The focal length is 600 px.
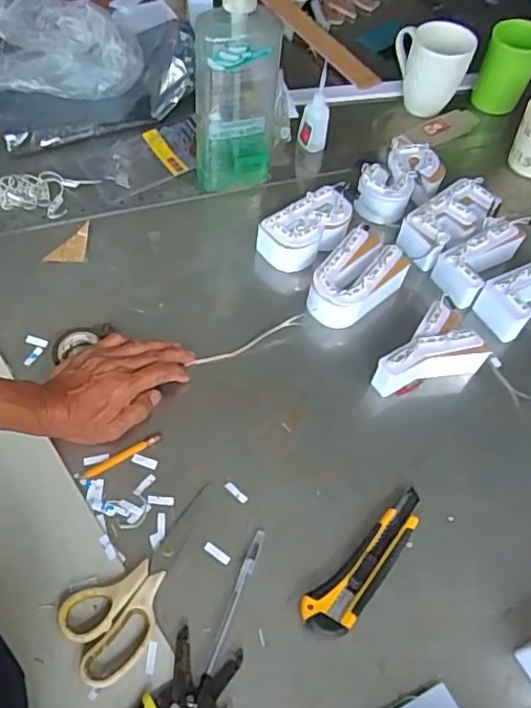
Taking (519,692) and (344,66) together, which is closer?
(519,692)

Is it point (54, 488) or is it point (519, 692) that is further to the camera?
point (54, 488)

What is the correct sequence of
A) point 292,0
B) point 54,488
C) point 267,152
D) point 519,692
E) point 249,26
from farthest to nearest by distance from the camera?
point 292,0 → point 267,152 → point 249,26 → point 54,488 → point 519,692

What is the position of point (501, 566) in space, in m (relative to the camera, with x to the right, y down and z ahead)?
(0.209, 0.191, 0.565)

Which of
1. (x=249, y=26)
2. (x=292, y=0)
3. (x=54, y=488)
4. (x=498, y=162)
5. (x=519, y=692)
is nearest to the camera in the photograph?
(x=519, y=692)

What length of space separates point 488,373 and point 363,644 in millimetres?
319

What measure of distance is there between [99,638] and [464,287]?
0.53 metres

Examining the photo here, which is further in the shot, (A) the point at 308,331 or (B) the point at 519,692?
(A) the point at 308,331

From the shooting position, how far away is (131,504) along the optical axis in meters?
0.56

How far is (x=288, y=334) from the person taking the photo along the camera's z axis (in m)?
0.69

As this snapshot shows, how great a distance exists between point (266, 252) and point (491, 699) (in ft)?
1.62

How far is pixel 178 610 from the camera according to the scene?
512 millimetres

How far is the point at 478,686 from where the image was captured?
1.650ft

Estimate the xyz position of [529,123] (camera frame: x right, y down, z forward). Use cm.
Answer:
(33.7, -29.7, 82.4)

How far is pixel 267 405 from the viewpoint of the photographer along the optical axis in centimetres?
63.6

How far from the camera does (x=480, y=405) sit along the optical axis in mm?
660

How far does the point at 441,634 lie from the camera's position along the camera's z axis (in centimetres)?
52.8

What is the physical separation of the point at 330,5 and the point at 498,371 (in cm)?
71.8

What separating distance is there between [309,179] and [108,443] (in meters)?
0.45

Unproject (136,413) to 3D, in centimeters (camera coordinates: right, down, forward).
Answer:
(-12.9, 5.9, 59.3)

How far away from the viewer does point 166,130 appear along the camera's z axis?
2.734ft

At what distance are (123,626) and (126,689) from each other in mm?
47

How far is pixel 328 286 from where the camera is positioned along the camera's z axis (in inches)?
26.45
